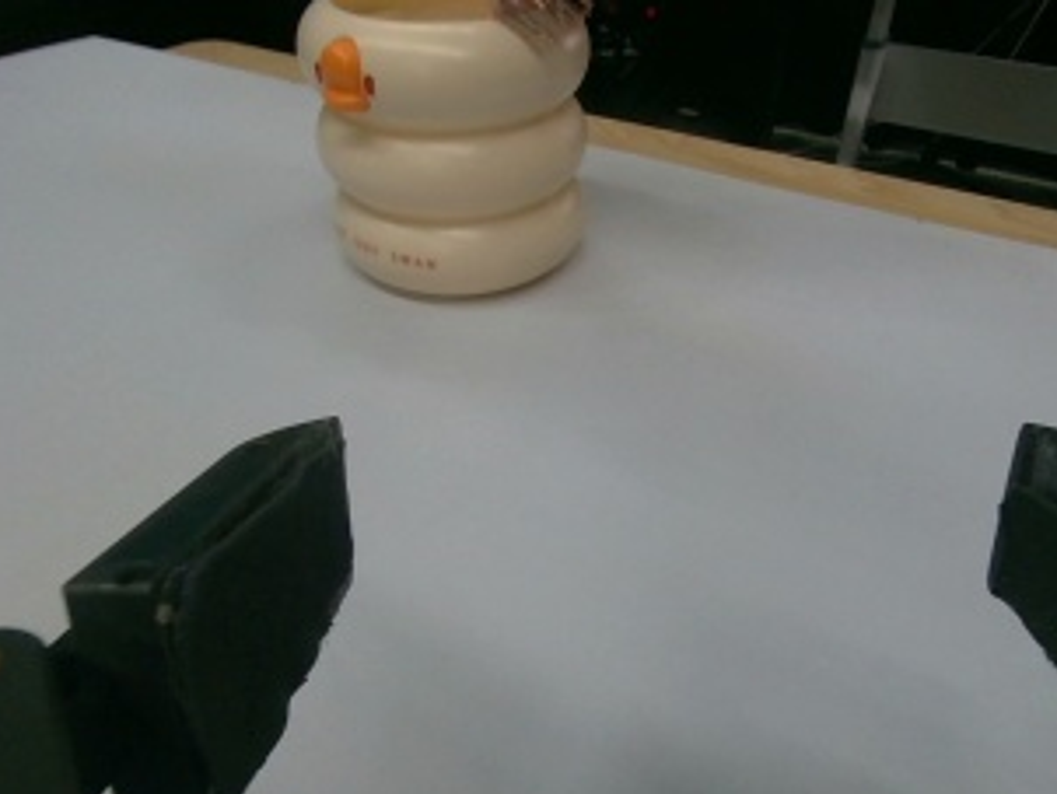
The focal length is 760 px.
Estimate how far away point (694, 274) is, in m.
0.317
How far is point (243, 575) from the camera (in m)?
0.068
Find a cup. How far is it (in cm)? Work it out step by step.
Pixel: (446, 141)
Edge pixels: (320, 148), (582, 148)
Size in pixels = 582 - 320 = 262 px
Actual size ≈ 9.4 cm
Depth = focal length * actual size / size in pixels = 760 * 9.4 / 262 = 27.3 cm
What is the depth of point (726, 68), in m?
1.709
